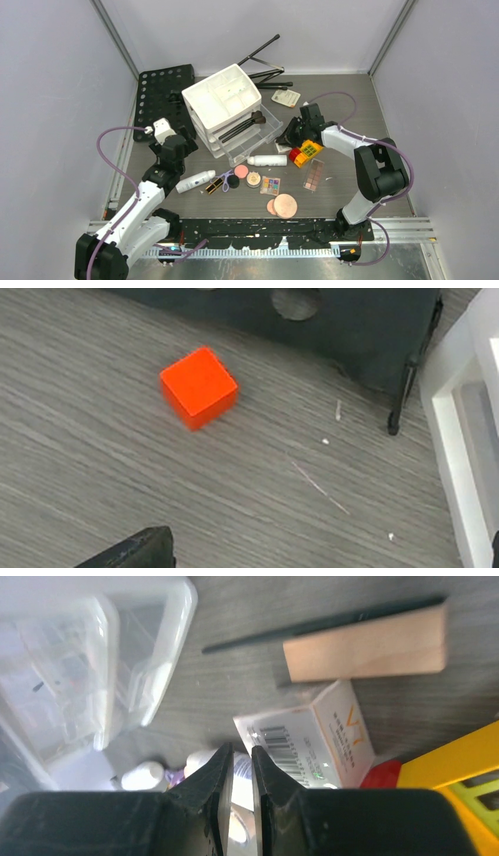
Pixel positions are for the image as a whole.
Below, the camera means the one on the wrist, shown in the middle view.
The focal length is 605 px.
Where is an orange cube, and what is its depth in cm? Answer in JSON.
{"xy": [198, 386], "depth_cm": 26.3}
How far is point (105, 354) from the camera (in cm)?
28.0
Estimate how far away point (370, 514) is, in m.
0.289
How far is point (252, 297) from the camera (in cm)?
29.5
